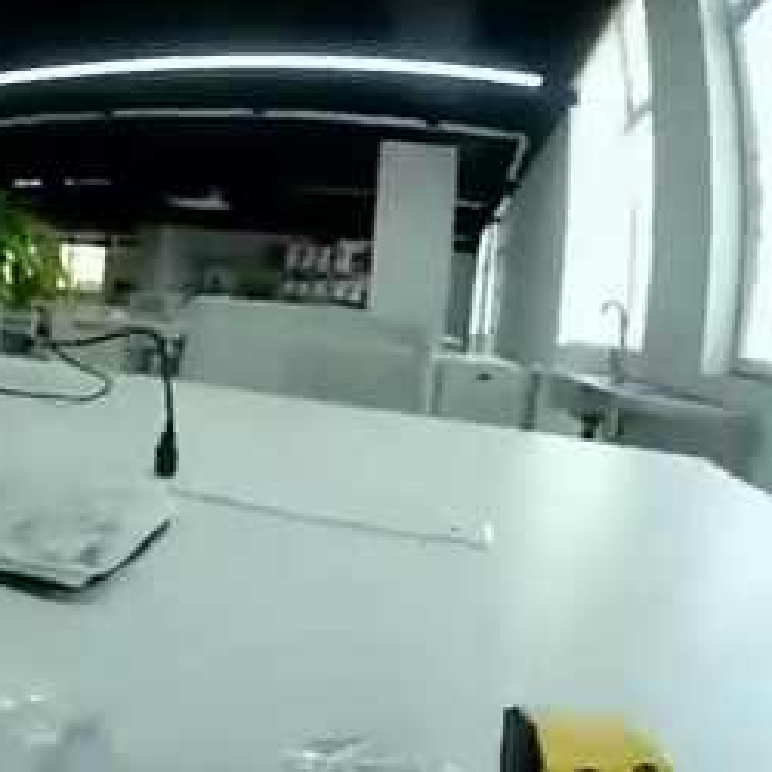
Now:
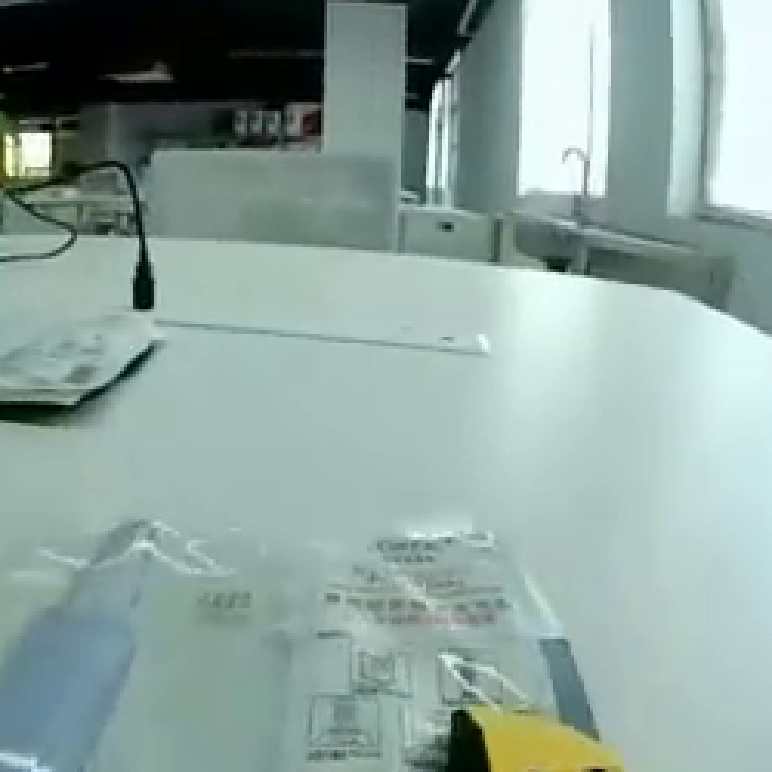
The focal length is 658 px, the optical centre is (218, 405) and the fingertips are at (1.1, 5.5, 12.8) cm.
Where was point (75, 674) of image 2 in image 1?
out of view
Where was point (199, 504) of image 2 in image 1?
[179, 706]
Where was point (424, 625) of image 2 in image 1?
out of view
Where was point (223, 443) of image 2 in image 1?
[212, 640]
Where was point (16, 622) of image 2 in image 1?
out of view
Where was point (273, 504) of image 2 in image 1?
[242, 710]
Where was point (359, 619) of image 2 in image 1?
out of view
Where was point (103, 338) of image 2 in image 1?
[118, 513]
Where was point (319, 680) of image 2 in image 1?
out of view
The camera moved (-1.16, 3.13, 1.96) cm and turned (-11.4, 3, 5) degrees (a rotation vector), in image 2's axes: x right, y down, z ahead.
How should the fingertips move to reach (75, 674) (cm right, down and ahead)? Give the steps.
Match in image 1: out of view, so can't triangulate
Depth: about 13.6 cm
Right of the camera: about -3.2 cm
Down from the camera: about 6.0 cm
Offset = (right, down, depth) - fingertips = (-3.2, 6.0, 13.6) - (1.1, 5.5, 12.8) = (-4.3, 0.5, 0.8) cm
If I closed now, would that point be between the fingertips? maybe
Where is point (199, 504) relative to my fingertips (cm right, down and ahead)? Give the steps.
Match in image 1: (179, 706)
Lens distortion: too large to triangulate
Depth: about 21.8 cm
Right of the camera = (x - centre x) * depth / focal length = (199 - 218) * 21.8 / 658 = -0.6 cm
Down from the camera = (y - centre y) * depth / focal length = (504 - 405) * 21.8 / 658 = 3.3 cm
Offset = (right, down, depth) - fingertips = (-0.6, 3.3, 21.8) - (1.1, 5.5, 12.8) = (-1.7, -2.2, 9.0) cm
If I closed now, would that point be between the fingertips? no
